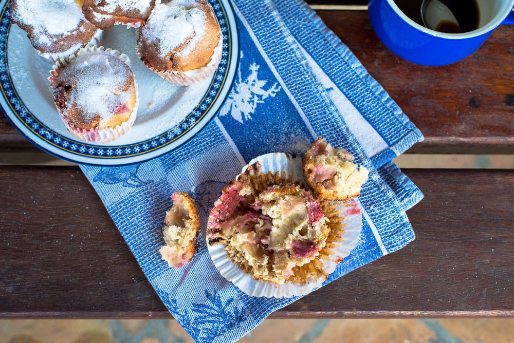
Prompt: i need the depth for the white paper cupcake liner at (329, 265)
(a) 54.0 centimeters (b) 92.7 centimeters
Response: (a)

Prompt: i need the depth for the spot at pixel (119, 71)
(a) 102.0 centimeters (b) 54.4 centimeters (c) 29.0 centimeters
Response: (b)

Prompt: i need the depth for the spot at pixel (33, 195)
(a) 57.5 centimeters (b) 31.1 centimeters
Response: (a)

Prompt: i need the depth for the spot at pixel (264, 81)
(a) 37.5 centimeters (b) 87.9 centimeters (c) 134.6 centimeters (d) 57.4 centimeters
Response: (d)

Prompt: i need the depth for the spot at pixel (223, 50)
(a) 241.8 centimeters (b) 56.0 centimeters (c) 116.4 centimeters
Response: (b)

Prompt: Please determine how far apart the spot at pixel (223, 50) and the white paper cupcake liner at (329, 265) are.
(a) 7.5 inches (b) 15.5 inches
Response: (a)

